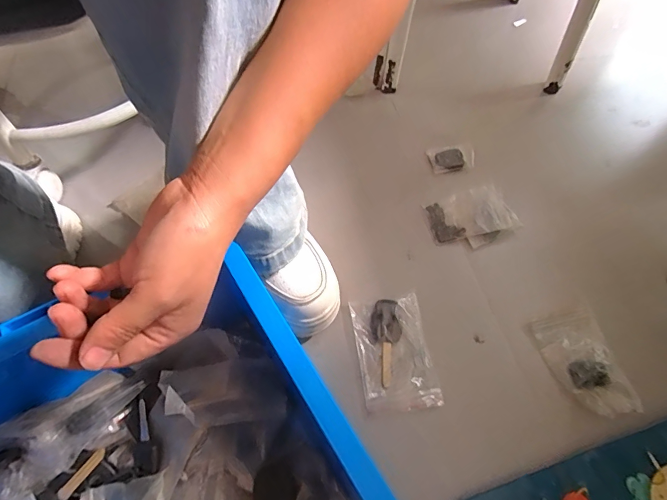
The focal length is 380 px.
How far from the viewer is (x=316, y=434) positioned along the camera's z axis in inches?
13.31

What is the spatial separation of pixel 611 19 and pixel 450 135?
0.54 meters

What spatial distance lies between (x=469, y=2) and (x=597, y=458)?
0.90 metres

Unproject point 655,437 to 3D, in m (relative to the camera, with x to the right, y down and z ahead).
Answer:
(0.301, 0.175, 0.352)

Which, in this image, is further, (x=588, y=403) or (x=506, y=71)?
(x=506, y=71)

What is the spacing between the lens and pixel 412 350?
0.41 meters

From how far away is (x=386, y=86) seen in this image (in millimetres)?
620

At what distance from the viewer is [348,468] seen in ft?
0.76

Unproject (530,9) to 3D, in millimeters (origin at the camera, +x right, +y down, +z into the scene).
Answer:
(501, -612, 963)

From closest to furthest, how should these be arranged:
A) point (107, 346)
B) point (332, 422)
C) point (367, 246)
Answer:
point (107, 346) → point (332, 422) → point (367, 246)

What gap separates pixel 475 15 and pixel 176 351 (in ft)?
2.91

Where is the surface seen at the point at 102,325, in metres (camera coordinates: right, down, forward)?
(-0.117, 0.038, 0.195)

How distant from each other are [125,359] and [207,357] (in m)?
0.14

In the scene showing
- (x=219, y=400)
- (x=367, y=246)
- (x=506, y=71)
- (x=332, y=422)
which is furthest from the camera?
(x=506, y=71)

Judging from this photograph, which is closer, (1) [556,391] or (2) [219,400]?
(2) [219,400]

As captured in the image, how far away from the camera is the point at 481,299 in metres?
0.45

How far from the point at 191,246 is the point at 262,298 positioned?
97 mm

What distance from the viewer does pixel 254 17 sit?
8.11 inches

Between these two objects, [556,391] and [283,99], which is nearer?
[283,99]

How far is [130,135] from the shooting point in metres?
0.57

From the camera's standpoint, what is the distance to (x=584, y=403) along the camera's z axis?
37.9 cm

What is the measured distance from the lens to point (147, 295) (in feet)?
0.63

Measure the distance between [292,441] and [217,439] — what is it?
6.5cm
